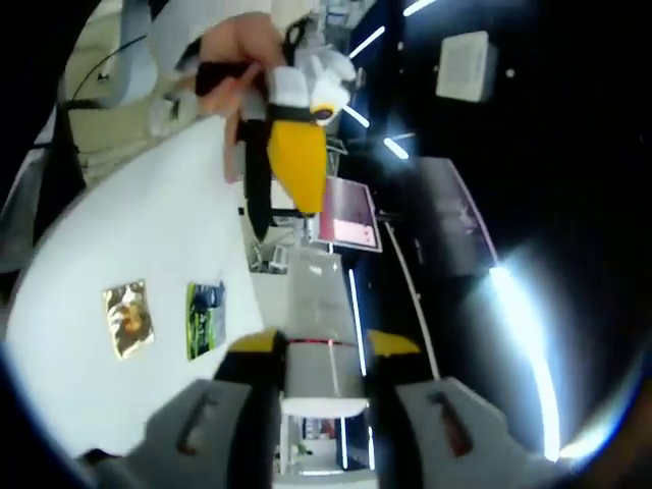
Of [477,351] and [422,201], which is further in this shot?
[477,351]

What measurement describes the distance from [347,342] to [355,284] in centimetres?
536.6

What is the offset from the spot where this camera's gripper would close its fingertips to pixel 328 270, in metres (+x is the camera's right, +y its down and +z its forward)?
(-0.009, -0.035, 0.022)

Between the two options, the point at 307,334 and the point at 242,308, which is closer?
the point at 307,334

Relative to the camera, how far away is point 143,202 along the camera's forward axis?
0.152 m

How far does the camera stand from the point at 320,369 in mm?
81

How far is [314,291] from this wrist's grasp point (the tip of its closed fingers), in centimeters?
3.0

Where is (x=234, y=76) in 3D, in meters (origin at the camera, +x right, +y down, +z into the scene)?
(-0.078, -0.142, 0.131)

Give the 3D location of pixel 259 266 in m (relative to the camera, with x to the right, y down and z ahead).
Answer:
(-1.095, 0.421, 3.420)

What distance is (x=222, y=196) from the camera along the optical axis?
1.232 feet

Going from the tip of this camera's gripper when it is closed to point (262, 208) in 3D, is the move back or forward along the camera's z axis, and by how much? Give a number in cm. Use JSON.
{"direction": "forward", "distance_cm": 7.8}

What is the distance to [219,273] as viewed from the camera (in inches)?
14.92

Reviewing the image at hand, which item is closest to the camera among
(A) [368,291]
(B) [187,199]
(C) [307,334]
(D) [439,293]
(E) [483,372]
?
(C) [307,334]

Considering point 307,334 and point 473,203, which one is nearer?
point 307,334

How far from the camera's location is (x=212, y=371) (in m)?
0.301

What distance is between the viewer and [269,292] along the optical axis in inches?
117.57

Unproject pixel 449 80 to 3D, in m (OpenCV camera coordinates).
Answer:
(1.603, -2.062, 1.805)

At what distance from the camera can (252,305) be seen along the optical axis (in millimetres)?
655

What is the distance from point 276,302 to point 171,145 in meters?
2.938

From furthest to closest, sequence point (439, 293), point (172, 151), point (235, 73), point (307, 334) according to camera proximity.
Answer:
point (439, 293) → point (172, 151) → point (235, 73) → point (307, 334)

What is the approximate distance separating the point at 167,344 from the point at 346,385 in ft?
0.783

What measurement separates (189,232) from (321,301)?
0.786 feet

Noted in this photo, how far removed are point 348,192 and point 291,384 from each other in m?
0.824

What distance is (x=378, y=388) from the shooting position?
6.9cm

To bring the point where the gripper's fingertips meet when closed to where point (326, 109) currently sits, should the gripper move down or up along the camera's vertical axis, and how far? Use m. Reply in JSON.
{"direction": "up", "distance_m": 0.189}

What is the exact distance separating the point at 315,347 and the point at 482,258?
0.762m

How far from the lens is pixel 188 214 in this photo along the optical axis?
0.253 metres
